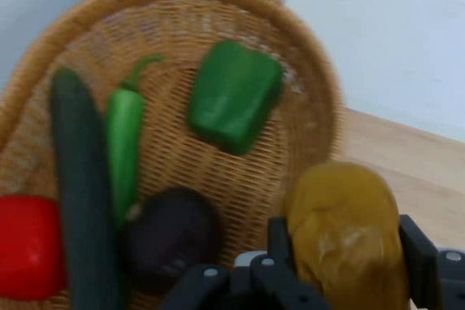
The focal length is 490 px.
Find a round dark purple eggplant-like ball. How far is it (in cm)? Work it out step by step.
Location: (167, 238)
Endpoints: (123, 266), (216, 207)
Size in the image = sqrt((216 - 123)**2 + (266 - 207)**2) = 110 px
True size ~ 7.6 cm
Depth = focal length * true size / size in the image = 490 * 7.6 / 110 = 33.9 cm
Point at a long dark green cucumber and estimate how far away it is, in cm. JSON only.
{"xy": [85, 259], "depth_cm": 33.4}
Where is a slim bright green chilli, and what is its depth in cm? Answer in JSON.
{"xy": [123, 150], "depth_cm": 41.1}
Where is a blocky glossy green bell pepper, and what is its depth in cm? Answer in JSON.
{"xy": [234, 93], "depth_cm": 38.9}
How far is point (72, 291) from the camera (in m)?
0.323
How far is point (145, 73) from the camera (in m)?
0.445
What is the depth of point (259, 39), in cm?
41.3
